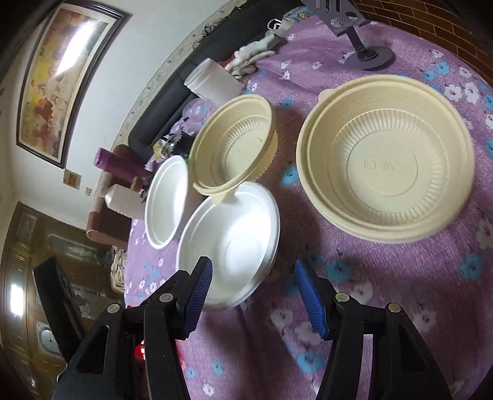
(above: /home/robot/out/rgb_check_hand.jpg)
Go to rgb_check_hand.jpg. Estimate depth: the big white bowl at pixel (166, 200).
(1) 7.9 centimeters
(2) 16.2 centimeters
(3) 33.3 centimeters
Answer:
3
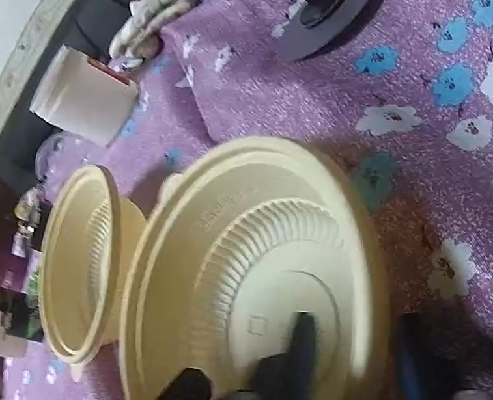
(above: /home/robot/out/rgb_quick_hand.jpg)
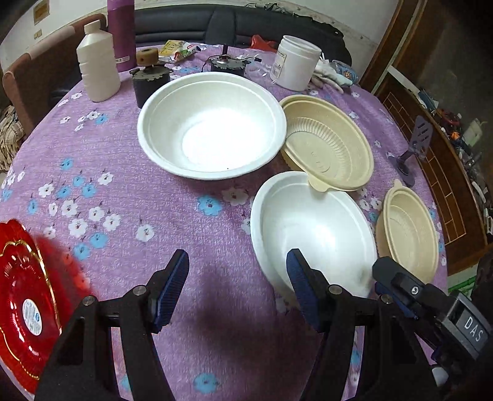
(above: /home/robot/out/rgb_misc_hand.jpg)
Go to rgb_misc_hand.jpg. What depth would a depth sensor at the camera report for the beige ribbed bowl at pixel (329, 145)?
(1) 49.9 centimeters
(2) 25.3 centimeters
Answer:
2
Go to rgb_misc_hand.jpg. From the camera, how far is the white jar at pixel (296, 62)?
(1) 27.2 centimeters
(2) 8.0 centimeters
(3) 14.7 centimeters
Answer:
1
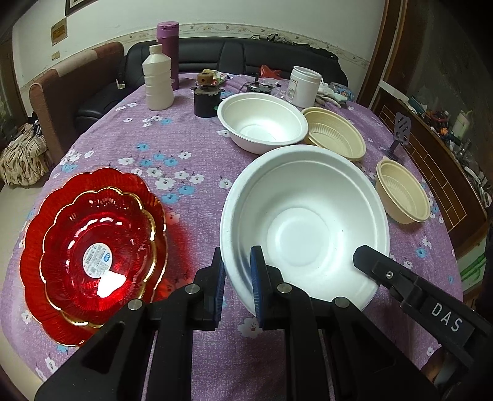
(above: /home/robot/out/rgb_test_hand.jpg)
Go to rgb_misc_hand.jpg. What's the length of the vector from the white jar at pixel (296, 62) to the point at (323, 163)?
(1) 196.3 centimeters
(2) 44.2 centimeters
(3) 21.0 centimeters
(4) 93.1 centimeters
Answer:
3
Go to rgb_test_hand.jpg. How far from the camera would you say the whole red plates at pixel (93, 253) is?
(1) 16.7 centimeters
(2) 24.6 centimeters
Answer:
1
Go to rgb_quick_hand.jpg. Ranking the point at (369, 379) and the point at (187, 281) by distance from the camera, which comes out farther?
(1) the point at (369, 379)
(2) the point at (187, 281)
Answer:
2
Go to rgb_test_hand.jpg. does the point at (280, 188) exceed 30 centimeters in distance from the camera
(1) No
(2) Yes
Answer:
1
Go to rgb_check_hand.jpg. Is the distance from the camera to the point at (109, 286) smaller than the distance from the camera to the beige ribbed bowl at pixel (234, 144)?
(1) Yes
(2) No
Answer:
2
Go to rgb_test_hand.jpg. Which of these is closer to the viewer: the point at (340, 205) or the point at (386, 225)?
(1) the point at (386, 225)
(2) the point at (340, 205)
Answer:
1
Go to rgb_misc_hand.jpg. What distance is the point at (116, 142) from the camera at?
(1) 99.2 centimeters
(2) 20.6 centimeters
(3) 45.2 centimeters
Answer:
2
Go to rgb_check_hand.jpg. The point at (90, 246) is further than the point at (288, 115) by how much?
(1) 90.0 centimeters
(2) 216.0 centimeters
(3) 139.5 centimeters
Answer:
2
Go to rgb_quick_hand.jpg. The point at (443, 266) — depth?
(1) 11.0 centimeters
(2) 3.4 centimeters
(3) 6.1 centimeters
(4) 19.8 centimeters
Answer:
1
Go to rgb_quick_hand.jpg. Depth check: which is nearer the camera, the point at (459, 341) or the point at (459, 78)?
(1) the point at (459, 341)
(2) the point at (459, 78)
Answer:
1
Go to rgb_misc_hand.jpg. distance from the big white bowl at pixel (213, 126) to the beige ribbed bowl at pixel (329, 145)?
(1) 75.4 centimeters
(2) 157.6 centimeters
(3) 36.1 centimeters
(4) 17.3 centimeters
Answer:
4
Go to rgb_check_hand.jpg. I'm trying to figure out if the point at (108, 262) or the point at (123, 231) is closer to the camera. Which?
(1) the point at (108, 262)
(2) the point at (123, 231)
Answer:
2
